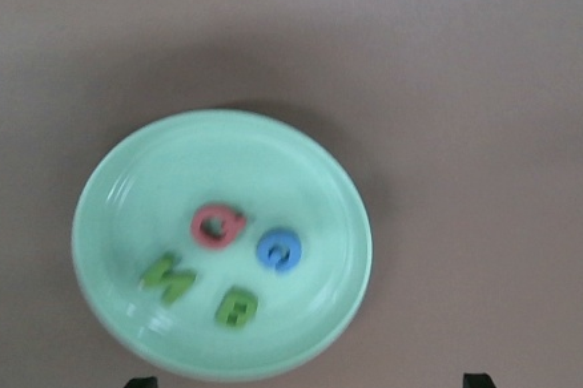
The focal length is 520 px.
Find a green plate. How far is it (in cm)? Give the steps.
Position in the image: (189, 161)
Edges: (72, 245), (372, 245)
Span in the image = 372 - 72 = 300 px
True span ≈ 19.8 cm
Depth = focal length × true span / span in the image = 520 × 19.8 / 300 = 34.3 cm
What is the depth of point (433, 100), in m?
0.345
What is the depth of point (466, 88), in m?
0.344
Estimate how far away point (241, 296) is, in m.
0.377
